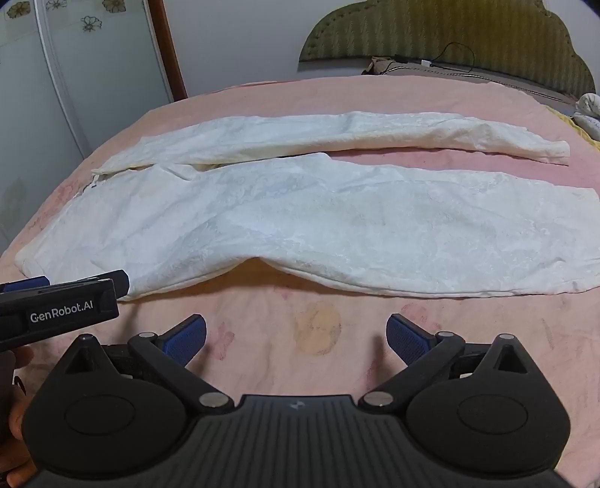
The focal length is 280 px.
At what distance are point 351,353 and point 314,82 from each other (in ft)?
2.523

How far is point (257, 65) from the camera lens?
1.370 meters

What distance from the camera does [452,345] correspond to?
0.081m

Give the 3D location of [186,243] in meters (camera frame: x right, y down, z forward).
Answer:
(-0.093, -0.009, 0.219)

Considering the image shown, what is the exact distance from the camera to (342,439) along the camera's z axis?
0.151ft

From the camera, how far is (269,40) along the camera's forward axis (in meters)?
1.253

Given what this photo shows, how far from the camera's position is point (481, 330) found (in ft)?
0.506

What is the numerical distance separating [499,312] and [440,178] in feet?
0.551

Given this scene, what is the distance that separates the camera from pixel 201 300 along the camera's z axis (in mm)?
205

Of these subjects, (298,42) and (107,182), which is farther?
(298,42)

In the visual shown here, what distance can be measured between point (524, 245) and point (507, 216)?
1.58 inches

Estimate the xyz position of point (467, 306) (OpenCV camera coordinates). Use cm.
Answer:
(11.8, 3.7, 16.9)

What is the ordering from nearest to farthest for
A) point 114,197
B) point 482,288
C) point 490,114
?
point 482,288 → point 114,197 → point 490,114

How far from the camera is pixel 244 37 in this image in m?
1.247

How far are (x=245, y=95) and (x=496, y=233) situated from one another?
0.711 m

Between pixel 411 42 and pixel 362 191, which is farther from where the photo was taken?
pixel 411 42

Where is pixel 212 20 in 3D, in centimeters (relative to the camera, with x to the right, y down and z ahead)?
(-51.1, -136.9, 116.3)

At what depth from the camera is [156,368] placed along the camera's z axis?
0.069m

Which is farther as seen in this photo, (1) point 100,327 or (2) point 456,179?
(2) point 456,179

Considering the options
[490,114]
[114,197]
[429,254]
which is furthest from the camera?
[490,114]

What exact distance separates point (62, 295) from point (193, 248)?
106 millimetres

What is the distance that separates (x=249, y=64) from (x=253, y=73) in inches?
2.43

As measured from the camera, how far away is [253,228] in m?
0.213
